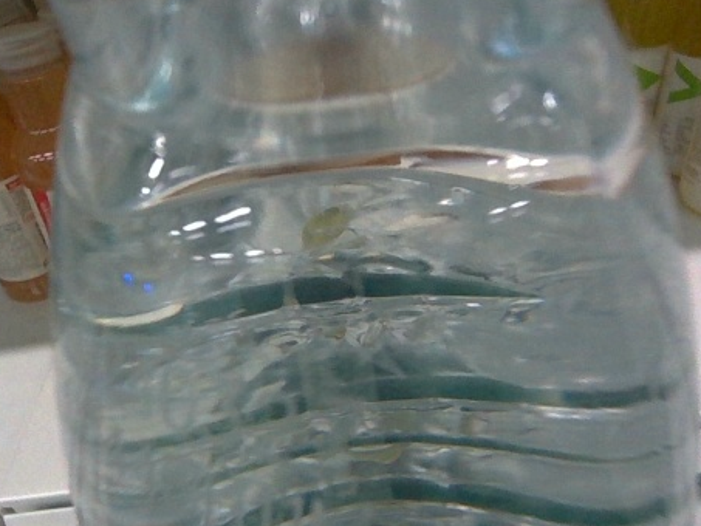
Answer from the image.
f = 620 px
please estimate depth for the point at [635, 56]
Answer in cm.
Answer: 49.0 centimeters
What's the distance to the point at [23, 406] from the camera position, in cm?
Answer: 38.3 centimeters
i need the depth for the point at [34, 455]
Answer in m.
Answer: 0.342 meters
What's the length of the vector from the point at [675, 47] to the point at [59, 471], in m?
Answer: 0.514 meters
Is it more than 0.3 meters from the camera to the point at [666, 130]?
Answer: Yes
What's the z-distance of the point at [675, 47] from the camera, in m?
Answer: 0.481 meters
